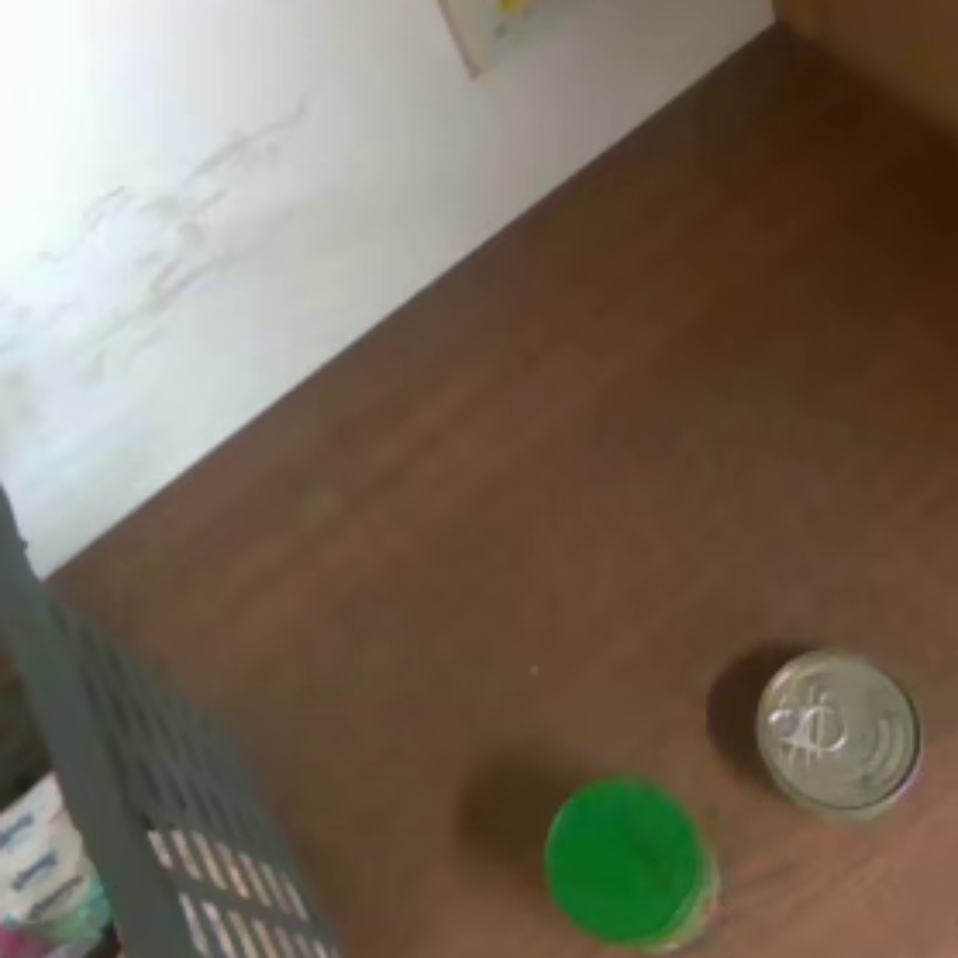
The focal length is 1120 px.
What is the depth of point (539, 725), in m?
0.596
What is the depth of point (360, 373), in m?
0.745
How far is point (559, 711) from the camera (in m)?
0.595
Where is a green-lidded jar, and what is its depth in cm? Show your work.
Pixel: (632, 873)
Edges: (577, 925), (686, 815)
Size in pixels = √((686 − 577)² + (925 − 815)²) = 155 px
Physical size ≈ 6.5 cm
Depth = focal length × physical size / size in pixels = 1120 × 6.5 / 155 = 47.0 cm
